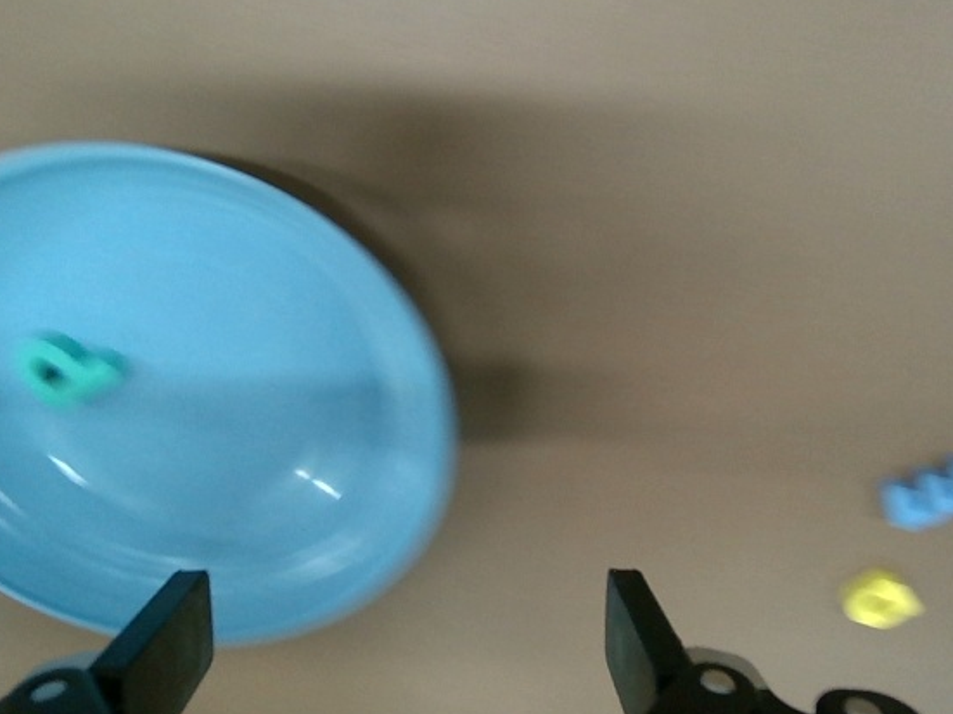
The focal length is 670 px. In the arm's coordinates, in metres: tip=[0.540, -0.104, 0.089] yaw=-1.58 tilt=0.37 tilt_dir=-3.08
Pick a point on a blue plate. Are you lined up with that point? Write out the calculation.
Blue plate: pixel (268, 448)
Going straight down, the gripper lands at: (416, 408)
Error right in the picture ≈ -0.058 m
Error up in the picture ≈ -0.023 m
Picture right, in the arm's axes = (cos(yaw), sin(yaw)) = (cos(-1.58), sin(-1.58)) = (-0.009, -1.000)
Picture up, in the arm's axes = (-sin(yaw), cos(yaw)) = (1.000, -0.009)
Move = error right × picture right + error up × picture up = -0.058 × (-0.009, -1.000) + (-0.023) × (1.000, -0.009) = (-0.022, 0.058) m
Target = tip + move = (0.540, -0.104) + (-0.022, 0.058) = (0.518, -0.046) m
Length of the move = √((-0.022)² + 0.058²) = 0.062 m
Lined up (within 0.02 m)? 0.062 ≥ 0.02, so no
